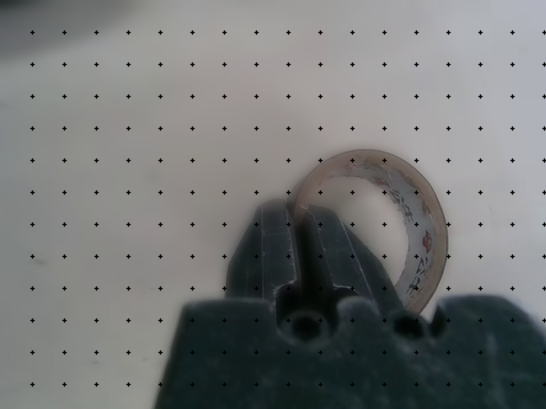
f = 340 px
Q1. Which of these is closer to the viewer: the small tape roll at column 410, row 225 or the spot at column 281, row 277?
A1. The spot at column 281, row 277

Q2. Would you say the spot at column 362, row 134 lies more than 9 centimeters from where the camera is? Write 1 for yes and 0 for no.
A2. 1

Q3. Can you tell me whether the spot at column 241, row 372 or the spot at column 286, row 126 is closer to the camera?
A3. The spot at column 241, row 372

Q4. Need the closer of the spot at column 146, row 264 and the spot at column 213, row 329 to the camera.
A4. The spot at column 213, row 329

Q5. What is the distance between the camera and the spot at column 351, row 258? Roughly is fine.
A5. 7 centimeters

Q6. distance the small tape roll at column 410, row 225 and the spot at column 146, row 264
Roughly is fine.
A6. 9 centimeters

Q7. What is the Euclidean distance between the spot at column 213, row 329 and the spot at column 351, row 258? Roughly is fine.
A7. 3 centimeters

